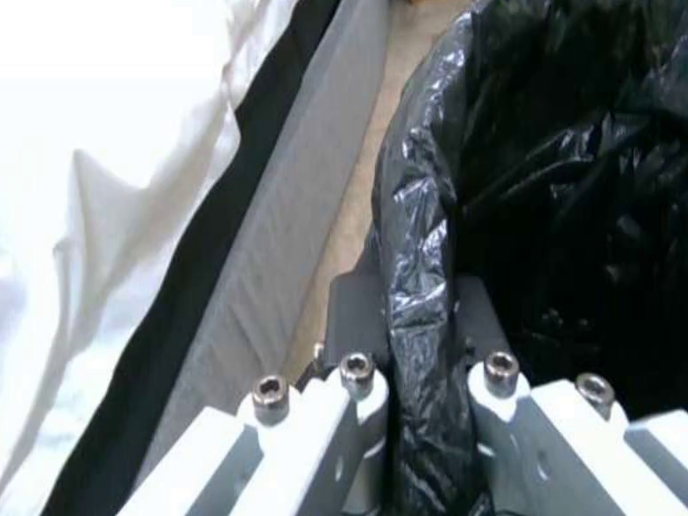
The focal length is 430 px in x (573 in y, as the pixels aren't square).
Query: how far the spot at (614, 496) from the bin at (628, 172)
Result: It's about 14.9 cm.
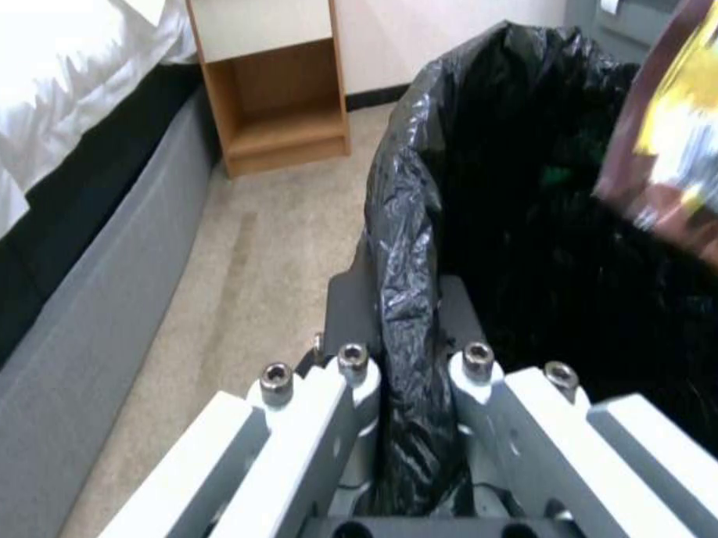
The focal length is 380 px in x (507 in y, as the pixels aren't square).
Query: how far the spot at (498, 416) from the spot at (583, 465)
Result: It's about 2.1 cm.
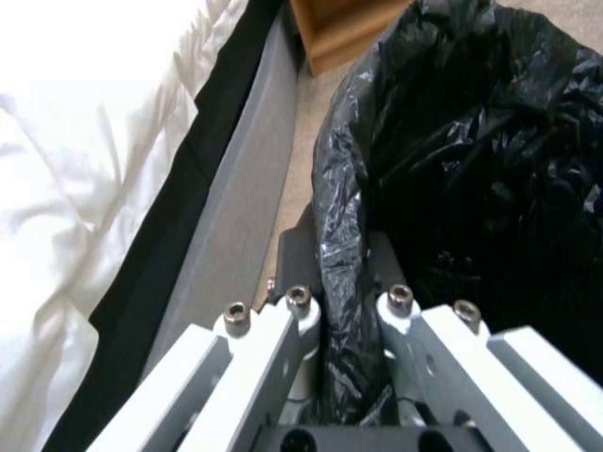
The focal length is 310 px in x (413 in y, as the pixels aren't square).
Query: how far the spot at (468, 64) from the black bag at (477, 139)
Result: It's about 3.3 cm.
